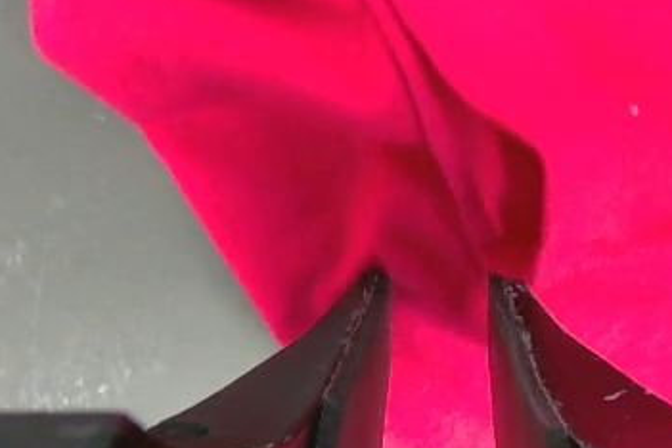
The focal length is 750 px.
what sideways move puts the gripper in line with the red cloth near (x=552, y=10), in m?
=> right by 0.020 meters
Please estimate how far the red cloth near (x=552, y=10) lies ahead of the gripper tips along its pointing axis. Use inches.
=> 1.2 inches
